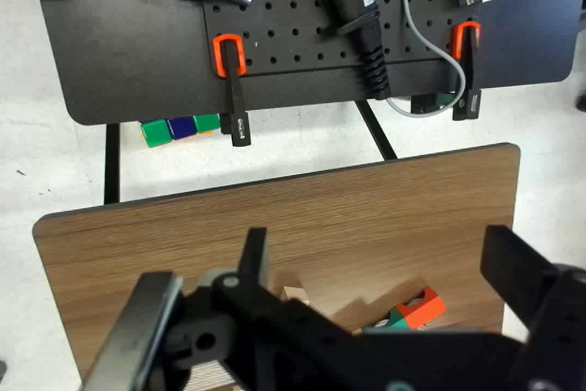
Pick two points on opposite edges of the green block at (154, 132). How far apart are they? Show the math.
Physical size ≈ 6.5 cm
Edges: (143, 136), (168, 129)
Size in the image = √((168 − 143)² + (136 − 129)²) = 26 px
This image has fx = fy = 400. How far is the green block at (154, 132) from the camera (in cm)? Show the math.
Depth = focal length × physical size ÷ size in the image = 400 × 6.5 ÷ 26 = 100.0 cm
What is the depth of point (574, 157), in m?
1.64
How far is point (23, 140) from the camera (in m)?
1.15
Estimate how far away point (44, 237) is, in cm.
44.0
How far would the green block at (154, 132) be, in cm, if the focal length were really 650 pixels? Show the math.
Depth = focal length × physical size ÷ size in the image = 650 × 6.5 ÷ 26 = 162.5 cm
